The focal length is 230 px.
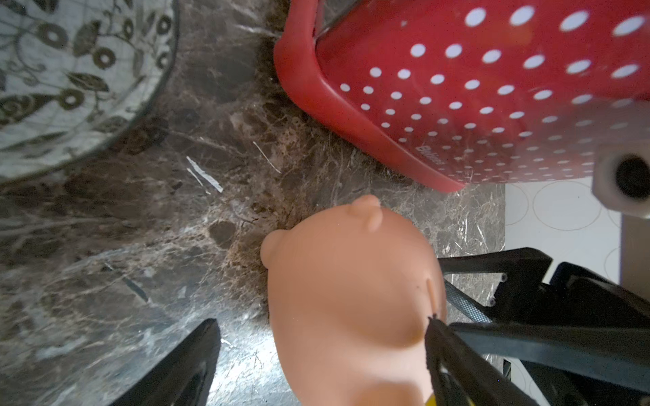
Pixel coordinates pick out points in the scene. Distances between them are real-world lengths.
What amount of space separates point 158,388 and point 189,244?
0.270ft

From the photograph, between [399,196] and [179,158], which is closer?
[179,158]

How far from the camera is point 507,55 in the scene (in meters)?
0.10

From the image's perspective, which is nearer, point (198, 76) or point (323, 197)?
point (198, 76)

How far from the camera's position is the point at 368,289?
0.10 m

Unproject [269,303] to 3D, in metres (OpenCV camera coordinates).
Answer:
(-0.030, 0.054, 0.131)

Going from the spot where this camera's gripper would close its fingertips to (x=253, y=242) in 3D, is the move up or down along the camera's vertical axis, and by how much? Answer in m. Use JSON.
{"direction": "up", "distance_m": 0.025}

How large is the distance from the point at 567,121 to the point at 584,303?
98mm

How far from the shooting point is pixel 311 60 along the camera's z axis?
0.14 m

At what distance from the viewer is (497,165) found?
0.638ft

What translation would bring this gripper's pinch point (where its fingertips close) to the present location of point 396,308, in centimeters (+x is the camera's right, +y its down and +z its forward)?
(3.1, -0.9, 0.0)

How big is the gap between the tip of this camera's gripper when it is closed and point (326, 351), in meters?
0.01

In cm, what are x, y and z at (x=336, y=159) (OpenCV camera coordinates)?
(1.3, -3.6, 20.2)

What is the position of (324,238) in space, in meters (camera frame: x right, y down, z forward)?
(0.001, 0.016, 0.111)

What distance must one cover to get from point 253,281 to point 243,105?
4.40 inches

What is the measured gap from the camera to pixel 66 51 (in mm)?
90

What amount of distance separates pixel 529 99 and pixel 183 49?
18.7cm

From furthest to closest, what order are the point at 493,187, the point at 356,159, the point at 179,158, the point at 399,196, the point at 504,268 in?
the point at 493,187 > the point at 399,196 > the point at 356,159 > the point at 504,268 > the point at 179,158

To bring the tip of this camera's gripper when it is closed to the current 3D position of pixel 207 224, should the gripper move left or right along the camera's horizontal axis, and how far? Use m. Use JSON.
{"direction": "left", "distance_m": 0.070}

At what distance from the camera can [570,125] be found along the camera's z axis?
0.13m

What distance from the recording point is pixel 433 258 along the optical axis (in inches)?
4.54

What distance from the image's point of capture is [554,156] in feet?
0.54

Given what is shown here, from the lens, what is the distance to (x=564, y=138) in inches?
5.50

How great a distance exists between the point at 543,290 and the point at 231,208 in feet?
0.71

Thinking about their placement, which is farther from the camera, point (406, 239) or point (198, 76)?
point (198, 76)

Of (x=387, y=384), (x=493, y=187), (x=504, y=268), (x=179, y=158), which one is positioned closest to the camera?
(x=387, y=384)

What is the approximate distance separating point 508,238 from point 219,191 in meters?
0.71
